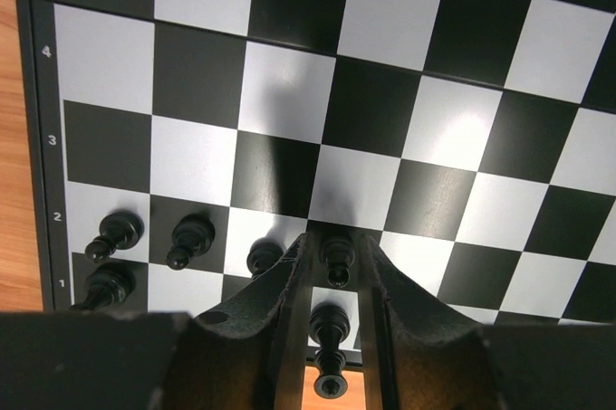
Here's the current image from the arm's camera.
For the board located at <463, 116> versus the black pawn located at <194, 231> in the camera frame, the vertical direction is up.
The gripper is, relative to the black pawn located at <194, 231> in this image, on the right.
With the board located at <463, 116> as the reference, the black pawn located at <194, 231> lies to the left in the picture.
